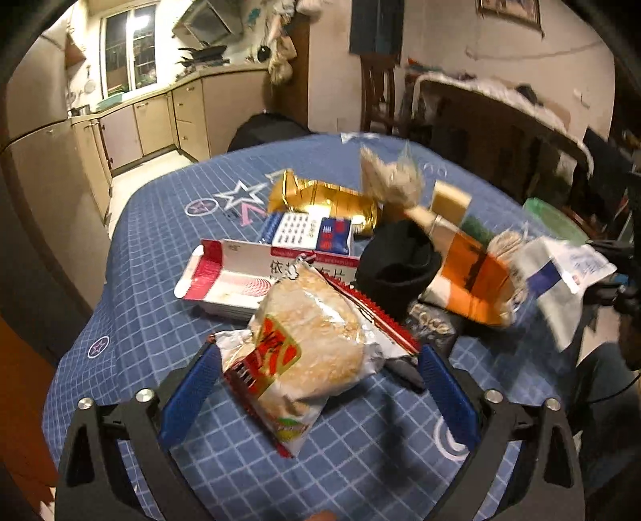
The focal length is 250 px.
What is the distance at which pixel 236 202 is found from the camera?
0.29 meters

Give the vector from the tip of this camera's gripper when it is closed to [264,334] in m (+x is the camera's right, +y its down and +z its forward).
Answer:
(-0.029, -0.003, -0.004)

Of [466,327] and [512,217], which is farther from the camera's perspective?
[512,217]

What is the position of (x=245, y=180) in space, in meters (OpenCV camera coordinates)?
(-0.110, -0.140, 0.335)

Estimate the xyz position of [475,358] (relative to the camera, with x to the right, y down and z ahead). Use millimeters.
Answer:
(118, 64, 152)

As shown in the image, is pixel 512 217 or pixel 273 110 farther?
pixel 273 110

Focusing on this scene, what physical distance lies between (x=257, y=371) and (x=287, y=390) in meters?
0.02

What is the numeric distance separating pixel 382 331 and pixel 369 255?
2.12 inches

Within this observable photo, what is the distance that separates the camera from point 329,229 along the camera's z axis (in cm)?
21.3

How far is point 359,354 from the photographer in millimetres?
115

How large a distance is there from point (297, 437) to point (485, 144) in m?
1.68

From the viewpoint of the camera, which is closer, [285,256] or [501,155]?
[285,256]

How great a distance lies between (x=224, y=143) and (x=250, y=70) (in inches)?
21.11

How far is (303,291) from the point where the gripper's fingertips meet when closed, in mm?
27

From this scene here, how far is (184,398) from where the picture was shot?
7.0 cm

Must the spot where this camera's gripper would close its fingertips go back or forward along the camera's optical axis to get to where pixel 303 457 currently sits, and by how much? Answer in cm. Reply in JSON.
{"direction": "back", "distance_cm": 2.0}

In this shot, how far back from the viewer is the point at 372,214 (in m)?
0.26

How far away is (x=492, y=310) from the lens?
0.17 meters

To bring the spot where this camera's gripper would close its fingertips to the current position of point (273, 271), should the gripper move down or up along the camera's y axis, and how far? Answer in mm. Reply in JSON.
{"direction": "up", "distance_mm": 37}

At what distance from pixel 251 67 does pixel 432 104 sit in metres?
1.12

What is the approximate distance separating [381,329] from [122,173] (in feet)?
10.25

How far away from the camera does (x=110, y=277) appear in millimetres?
205

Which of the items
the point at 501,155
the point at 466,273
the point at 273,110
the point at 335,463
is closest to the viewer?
the point at 335,463

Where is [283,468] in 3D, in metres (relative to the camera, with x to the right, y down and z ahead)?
(-0.020, 0.109, 0.105)

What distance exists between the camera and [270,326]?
0.13 metres

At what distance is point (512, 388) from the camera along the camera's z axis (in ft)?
0.43

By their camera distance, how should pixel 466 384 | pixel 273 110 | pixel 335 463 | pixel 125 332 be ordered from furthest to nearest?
1. pixel 273 110
2. pixel 125 332
3. pixel 335 463
4. pixel 466 384
